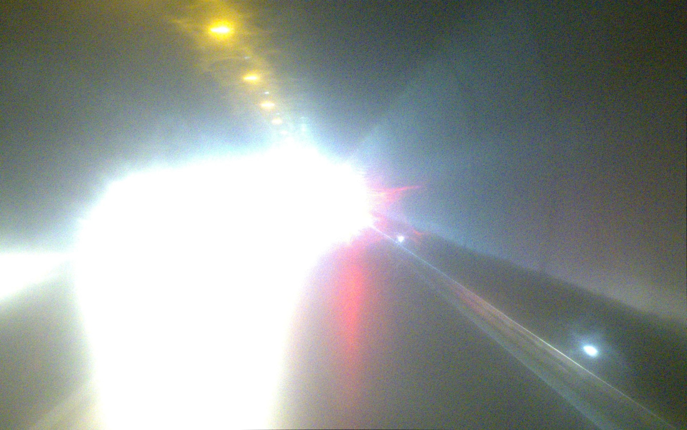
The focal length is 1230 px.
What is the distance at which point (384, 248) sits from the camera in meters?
27.2

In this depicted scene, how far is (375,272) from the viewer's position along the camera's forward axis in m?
27.3

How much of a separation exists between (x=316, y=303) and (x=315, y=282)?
19.1 inches

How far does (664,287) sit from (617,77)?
3257 millimetres

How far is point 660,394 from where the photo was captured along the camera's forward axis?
26.7ft

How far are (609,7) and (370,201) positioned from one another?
13019 millimetres

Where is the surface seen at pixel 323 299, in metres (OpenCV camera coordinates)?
(-0.38, 1.95, 27.23)

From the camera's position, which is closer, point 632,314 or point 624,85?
point 632,314

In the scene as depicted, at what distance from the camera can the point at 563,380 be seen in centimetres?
964

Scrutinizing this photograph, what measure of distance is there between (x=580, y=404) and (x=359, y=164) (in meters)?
18.7

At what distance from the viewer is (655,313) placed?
12.7m

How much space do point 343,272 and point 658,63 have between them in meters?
14.8

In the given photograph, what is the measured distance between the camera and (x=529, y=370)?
10.3 meters

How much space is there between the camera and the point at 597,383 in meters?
8.87

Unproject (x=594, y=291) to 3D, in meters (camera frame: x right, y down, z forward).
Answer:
(3.09, 0.97, 14.95)

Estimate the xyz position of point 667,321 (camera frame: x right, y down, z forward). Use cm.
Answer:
(321, 108, 1206)

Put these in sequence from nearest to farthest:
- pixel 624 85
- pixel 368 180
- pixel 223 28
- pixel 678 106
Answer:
pixel 678 106 < pixel 624 85 < pixel 223 28 < pixel 368 180

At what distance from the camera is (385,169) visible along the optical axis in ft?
89.4

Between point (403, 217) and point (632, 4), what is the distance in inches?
545

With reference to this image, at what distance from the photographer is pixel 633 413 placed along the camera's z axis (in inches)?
315

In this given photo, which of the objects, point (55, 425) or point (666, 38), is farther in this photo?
point (666, 38)

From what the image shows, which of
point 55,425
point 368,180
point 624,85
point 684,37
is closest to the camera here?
point 55,425
